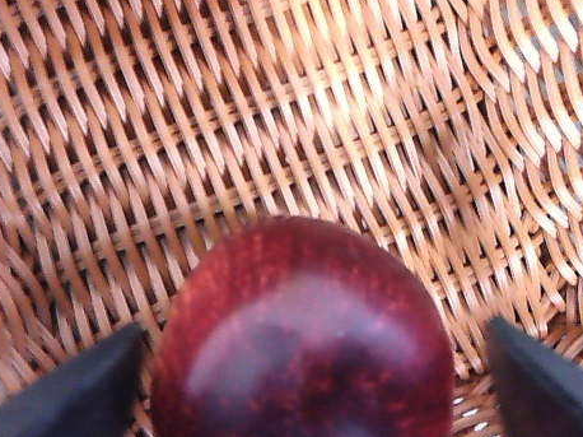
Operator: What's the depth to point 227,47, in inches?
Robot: 6.2 in
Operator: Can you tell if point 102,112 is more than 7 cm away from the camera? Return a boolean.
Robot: true
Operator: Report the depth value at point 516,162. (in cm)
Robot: 15.9 cm
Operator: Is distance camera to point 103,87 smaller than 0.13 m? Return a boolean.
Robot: false
